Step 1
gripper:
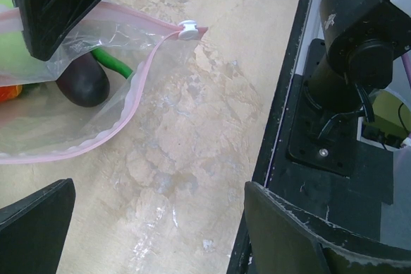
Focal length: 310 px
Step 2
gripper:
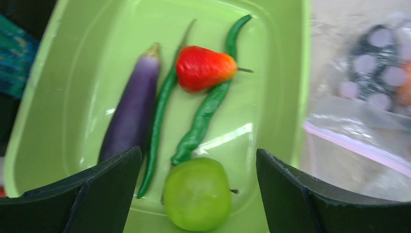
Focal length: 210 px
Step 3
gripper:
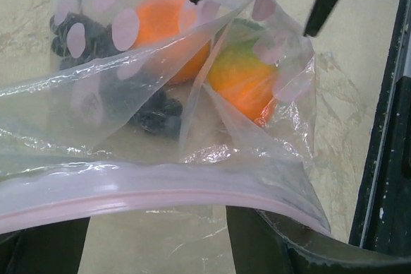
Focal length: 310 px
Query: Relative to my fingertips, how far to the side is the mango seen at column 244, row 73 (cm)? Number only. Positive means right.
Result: +6.8
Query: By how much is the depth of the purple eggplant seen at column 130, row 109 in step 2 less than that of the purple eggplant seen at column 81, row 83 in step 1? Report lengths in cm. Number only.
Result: 5.8
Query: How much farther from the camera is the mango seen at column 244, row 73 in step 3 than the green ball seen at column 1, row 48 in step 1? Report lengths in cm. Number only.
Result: 6.6
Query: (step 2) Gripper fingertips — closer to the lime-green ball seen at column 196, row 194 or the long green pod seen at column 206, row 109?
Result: lime-green ball
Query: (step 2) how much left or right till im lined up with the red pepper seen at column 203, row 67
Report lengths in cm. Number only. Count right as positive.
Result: +0.2
